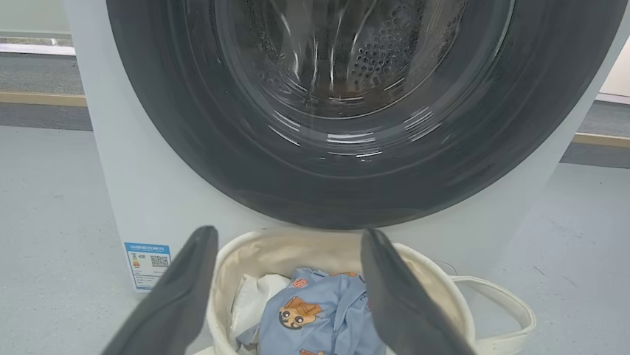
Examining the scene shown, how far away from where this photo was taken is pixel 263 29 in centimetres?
42.0

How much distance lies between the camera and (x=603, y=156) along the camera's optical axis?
128.0 cm

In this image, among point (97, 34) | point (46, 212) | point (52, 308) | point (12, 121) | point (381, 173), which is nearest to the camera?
point (97, 34)

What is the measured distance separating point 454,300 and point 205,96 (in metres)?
0.369

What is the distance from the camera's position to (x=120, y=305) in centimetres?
58.9

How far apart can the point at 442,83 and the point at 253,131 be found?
230mm

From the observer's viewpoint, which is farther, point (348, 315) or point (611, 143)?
point (611, 143)

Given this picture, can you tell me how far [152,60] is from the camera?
363 millimetres

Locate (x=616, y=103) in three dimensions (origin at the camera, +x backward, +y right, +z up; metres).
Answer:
(-1.438, 1.156, 0.284)

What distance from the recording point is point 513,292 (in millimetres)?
734

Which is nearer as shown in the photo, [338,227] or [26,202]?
[338,227]

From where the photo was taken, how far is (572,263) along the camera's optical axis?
83.6 cm

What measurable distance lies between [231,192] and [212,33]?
7.02 inches

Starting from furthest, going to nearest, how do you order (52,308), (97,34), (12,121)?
1. (12,121)
2. (52,308)
3. (97,34)

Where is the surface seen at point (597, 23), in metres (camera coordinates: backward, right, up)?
(-0.352, 0.264, 0.144)

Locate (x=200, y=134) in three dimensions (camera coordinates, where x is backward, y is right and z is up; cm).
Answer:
(-40.7, -12.9, 4.7)

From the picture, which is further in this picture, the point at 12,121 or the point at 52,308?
the point at 12,121

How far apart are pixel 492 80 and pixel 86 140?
1.069 metres

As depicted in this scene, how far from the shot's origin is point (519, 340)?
414 mm

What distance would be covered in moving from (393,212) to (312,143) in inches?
5.26

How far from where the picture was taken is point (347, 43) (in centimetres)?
44.4

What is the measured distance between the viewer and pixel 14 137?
3.334ft

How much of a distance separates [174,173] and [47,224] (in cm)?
48.5
